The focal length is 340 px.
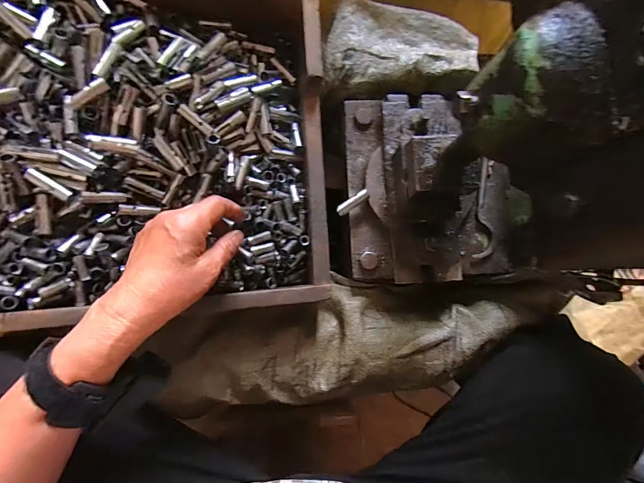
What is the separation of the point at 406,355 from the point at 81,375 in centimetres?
30.1

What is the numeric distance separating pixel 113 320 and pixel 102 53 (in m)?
0.246

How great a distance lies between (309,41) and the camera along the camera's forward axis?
1.163ft

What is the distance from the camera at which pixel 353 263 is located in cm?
38.6

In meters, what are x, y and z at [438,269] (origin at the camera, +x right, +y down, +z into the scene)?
(0.126, 0.031, 0.373)

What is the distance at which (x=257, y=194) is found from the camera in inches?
15.11

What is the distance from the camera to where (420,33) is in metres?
0.423

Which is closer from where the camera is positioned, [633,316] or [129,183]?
[129,183]

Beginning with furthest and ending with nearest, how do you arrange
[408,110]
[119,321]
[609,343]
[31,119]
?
[609,343]
[408,110]
[31,119]
[119,321]

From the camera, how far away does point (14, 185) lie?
30.7cm

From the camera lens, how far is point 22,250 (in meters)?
0.322

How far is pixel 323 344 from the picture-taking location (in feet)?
1.314

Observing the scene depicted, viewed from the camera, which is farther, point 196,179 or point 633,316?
point 633,316

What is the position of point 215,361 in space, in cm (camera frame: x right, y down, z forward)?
(-11.8, 13.3, 38.2)

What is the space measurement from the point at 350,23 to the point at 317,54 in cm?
9.9

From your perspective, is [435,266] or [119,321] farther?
[435,266]

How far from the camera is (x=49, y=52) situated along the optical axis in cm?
31.6

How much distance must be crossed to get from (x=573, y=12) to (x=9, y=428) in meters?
0.404

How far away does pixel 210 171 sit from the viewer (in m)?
0.368

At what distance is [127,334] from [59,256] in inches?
5.63

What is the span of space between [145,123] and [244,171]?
4.21 inches

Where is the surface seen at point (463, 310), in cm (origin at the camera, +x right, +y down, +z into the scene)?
(17.0, 8.3, 41.4)

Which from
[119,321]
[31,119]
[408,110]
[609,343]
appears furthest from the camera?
[609,343]
